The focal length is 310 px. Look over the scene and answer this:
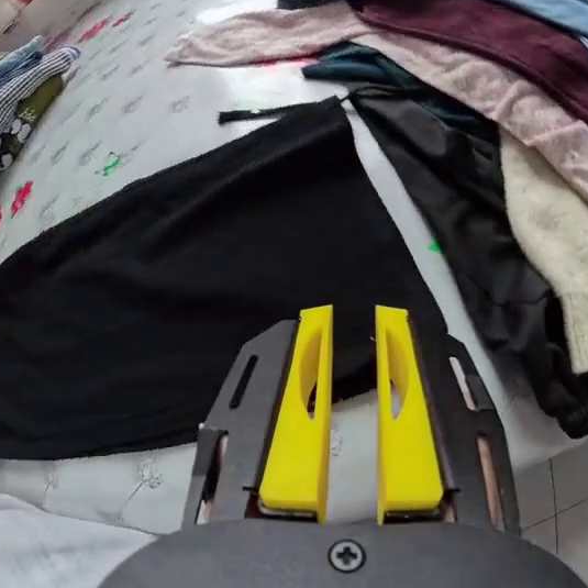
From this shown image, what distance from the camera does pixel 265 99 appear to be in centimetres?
33.3

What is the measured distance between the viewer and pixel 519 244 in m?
0.20

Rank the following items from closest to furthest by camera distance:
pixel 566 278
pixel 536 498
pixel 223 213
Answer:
pixel 566 278, pixel 223 213, pixel 536 498

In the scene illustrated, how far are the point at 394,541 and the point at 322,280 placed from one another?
21.6cm

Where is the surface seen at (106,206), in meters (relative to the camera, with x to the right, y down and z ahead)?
(-0.228, -0.107, 0.332)

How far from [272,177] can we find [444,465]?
0.908 ft

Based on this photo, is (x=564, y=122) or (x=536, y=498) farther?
(x=536, y=498)

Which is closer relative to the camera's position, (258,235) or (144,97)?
(258,235)

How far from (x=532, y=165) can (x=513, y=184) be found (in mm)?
32

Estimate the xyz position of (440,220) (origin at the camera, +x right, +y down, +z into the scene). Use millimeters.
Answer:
(118, -62, 230)

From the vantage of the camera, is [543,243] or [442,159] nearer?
[543,243]

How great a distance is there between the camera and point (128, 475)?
24.9 centimetres

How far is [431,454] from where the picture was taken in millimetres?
61

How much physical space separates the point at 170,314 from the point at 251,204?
0.13 meters

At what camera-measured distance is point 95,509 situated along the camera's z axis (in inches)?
9.64

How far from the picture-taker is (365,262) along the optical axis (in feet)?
0.81

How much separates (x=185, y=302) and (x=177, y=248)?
5.8 cm

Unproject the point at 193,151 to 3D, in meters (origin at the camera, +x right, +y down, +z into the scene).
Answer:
(-0.118, -0.165, 0.331)

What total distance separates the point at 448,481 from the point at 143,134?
47.4cm

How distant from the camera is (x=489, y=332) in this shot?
195mm

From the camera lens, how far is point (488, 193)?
22.1 cm

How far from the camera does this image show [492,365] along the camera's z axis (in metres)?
0.20

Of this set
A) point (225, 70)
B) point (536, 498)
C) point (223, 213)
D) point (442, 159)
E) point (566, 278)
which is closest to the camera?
point (566, 278)
